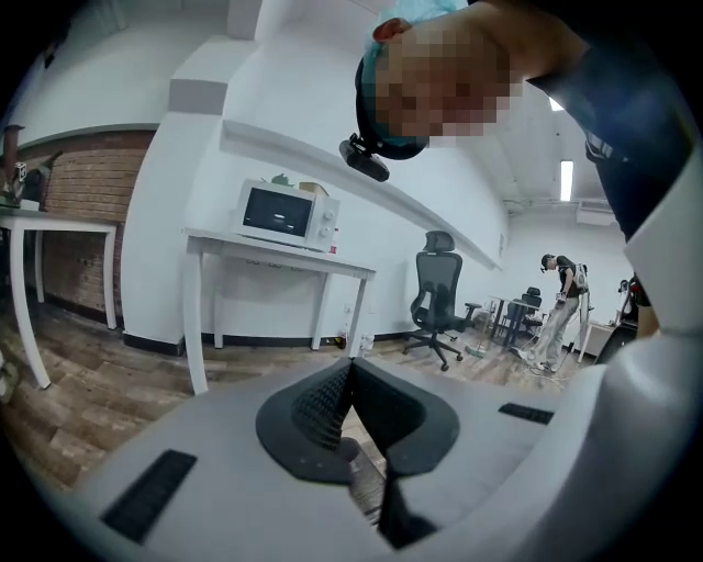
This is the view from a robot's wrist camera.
The point at (x=391, y=360) sits deeper in the scene than the point at (x=375, y=428), by 4.1 feet.
The point at (x=408, y=299) sits deeper in the scene than the point at (x=235, y=334), by 2.5 feet.
From the viewpoint of this photo, the point at (x=437, y=261) is 4.5 feet away.
Comparing the point at (x=456, y=362) and the point at (x=452, y=373), the smaller distance from the camera belongs to the point at (x=452, y=373).
A string stretched from the point at (x=408, y=299) to the point at (x=437, y=261) would measure 1.8 feet.
Taking depth into account, the point at (x=235, y=334) and the point at (x=375, y=428) are 4.2 feet apart.
The straight-line distance between the point at (x=452, y=373) and the point at (x=456, y=362) is 0.9 feet.
